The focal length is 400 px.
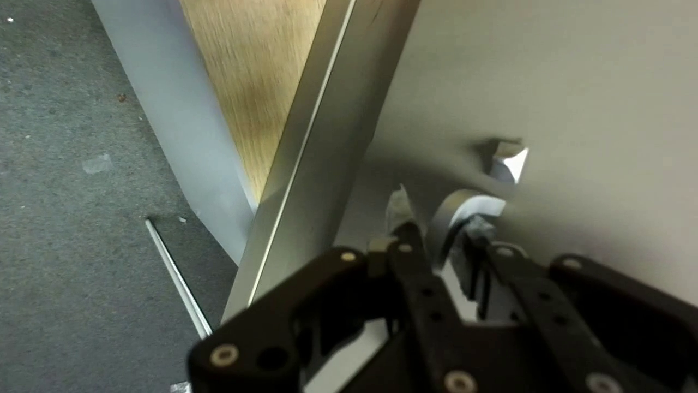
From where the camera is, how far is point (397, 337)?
0.300 ft

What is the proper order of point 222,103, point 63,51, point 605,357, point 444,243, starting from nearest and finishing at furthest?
1. point 605,357
2. point 444,243
3. point 222,103
4. point 63,51

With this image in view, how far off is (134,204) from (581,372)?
4.263 feet

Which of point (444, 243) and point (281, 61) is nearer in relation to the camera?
point (444, 243)

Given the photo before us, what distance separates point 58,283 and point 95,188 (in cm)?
29.6

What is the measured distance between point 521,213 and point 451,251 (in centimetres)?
3.8

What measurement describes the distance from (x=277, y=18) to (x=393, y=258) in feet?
1.021

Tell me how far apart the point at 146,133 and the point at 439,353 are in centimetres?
123.4

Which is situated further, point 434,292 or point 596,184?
point 596,184

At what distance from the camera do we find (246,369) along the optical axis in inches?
3.14

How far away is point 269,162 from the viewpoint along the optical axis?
1.331ft

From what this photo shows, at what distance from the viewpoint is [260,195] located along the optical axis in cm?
41.5

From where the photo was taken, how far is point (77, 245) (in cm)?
112.5

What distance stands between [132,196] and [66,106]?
0.952 feet

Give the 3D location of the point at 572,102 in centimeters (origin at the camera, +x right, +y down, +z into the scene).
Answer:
(9.1, -3.9, 16.5)

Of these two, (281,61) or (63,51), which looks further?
(63,51)

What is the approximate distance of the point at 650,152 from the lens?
147 mm

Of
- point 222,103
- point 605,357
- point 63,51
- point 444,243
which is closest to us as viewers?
point 605,357

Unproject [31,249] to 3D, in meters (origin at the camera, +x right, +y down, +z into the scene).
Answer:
(-0.848, 0.140, 1.062)

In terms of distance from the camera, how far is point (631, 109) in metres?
0.152

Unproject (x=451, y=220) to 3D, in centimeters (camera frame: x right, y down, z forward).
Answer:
(3.9, 0.9, 15.6)

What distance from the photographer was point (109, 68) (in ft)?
3.401

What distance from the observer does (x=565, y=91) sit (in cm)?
16.7
